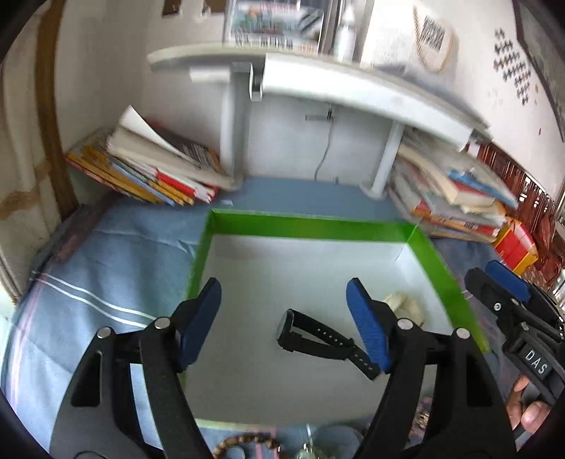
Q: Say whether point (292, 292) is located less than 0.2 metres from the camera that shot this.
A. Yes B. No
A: B. No
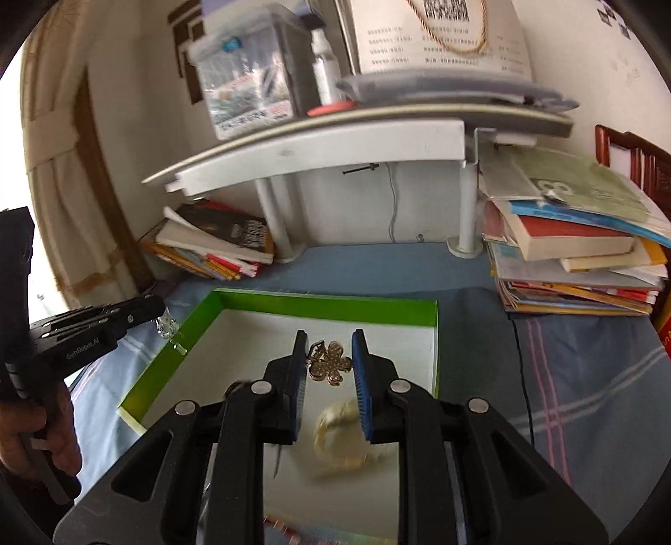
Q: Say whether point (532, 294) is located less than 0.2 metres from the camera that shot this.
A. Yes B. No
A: B. No
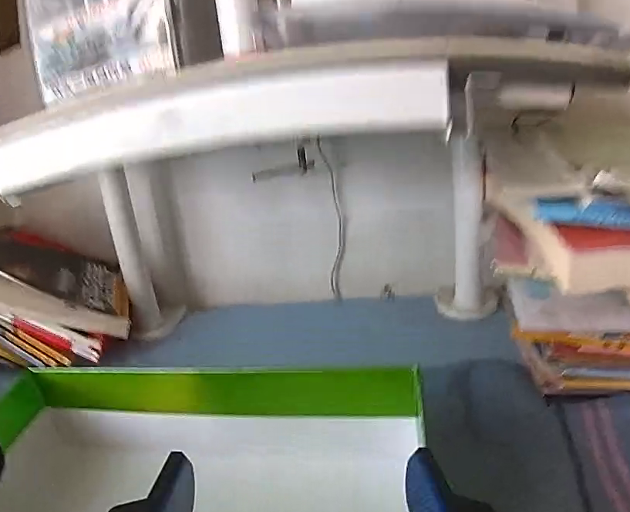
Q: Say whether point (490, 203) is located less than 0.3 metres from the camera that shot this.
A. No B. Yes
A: A. No
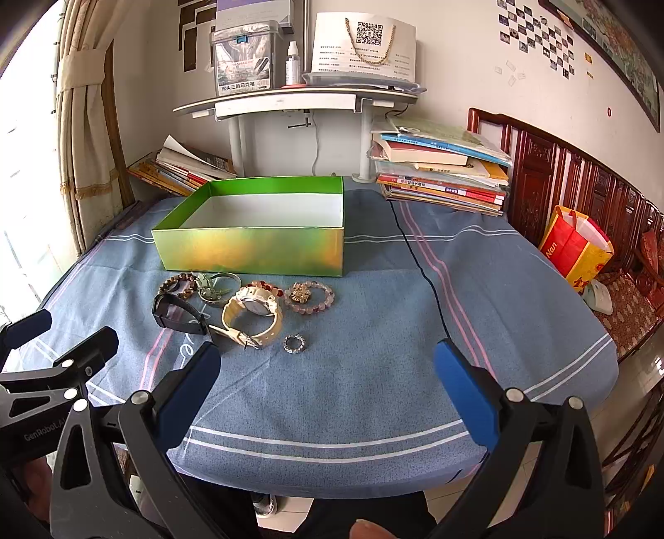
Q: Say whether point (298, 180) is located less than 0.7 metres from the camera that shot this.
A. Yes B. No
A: A. Yes
